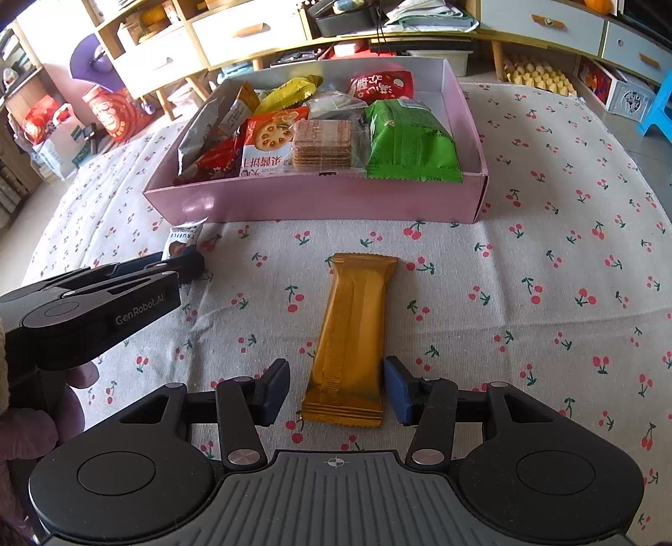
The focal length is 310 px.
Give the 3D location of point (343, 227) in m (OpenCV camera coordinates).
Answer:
(0.004, -0.042, 0.212)

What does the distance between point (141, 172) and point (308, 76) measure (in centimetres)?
22.7

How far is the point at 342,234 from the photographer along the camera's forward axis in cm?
21.0

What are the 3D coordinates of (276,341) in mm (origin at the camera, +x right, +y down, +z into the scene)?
(-36, 31, 181)

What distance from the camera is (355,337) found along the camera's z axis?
0.514ft

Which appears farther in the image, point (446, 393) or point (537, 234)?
point (537, 234)

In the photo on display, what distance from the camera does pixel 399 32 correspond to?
2.279 ft

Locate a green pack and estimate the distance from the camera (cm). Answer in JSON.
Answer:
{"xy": [408, 143], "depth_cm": 16.3}

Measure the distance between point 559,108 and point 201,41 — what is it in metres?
1.073

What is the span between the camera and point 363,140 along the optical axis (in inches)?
7.30

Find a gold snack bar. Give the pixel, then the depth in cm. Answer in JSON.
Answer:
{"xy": [353, 332], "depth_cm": 15.9}

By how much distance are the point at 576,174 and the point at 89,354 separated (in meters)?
0.341

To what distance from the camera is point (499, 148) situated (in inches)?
8.93

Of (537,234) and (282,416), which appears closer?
(282,416)

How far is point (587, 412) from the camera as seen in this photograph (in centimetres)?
12.5

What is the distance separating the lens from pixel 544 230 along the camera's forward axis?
0.600 feet

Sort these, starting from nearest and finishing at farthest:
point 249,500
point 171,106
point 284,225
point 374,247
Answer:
point 249,500, point 374,247, point 284,225, point 171,106

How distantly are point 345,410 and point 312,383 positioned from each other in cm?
2.1

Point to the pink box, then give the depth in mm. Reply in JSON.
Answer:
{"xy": [319, 202], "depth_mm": 200}

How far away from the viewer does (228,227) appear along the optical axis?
23.0cm

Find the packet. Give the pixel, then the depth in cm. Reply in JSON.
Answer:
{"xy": [182, 242], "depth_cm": 19.2}
